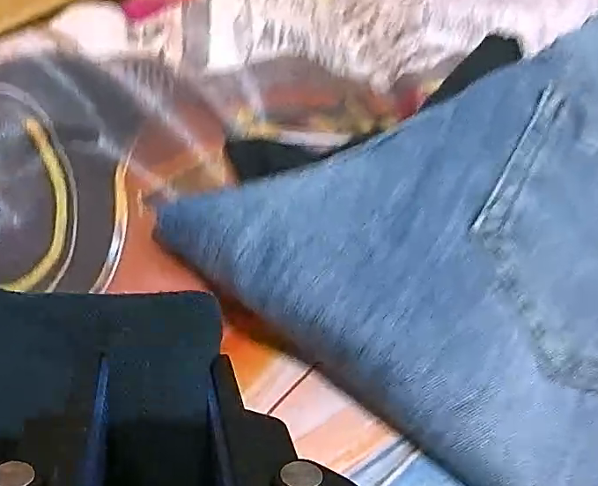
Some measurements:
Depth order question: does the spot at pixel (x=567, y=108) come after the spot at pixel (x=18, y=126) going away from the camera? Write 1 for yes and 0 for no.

1

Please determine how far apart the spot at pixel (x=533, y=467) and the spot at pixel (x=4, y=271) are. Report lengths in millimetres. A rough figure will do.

Approximately 195mm.

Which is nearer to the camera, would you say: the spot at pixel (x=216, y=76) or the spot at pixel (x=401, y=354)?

The spot at pixel (x=401, y=354).

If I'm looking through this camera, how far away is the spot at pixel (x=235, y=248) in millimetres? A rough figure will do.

Approximately 184mm.

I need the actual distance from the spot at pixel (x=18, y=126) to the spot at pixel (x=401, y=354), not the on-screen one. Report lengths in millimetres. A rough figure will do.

Approximately 177mm.

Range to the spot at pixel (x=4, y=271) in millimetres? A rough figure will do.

Approximately 182mm.

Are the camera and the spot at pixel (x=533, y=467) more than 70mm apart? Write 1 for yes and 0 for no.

1

